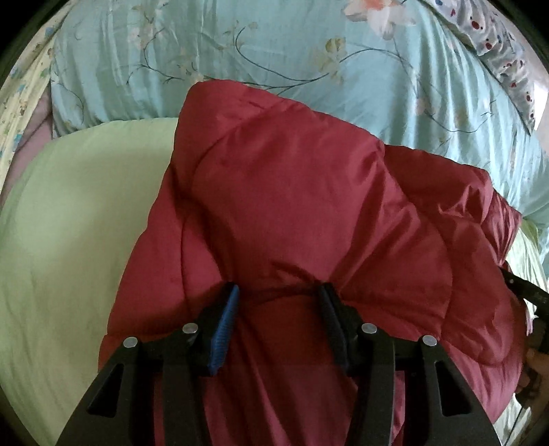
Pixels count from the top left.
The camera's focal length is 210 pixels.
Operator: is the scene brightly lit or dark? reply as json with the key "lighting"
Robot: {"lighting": "bright"}
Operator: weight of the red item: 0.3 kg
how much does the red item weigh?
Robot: 0.3 kg
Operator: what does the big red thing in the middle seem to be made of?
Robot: it seems to be made of soft, puffy fabric.
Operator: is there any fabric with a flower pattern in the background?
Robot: yes, there is
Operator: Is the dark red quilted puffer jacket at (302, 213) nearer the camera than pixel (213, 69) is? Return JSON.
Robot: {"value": true}
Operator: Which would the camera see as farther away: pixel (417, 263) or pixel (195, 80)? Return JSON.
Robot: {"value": "pixel (195, 80)"}
